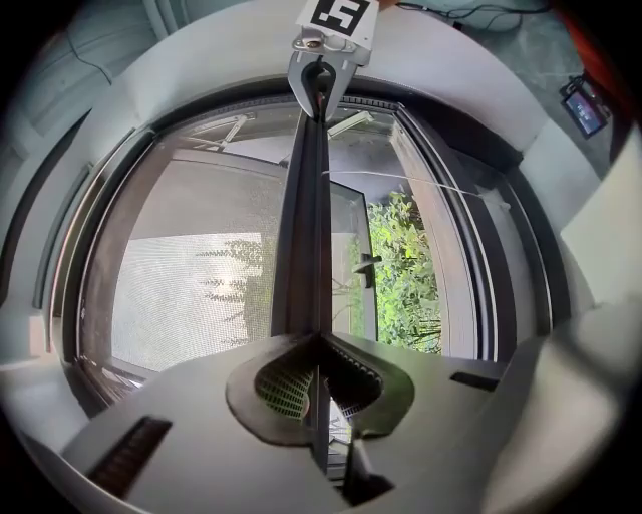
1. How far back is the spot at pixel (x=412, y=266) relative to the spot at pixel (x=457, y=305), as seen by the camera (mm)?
About 283 millimetres.
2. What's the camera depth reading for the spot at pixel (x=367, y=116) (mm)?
It's about 325 millimetres away.
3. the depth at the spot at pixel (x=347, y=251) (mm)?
It's 519 millimetres away.
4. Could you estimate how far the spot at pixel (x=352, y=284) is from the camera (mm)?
About 486 millimetres.
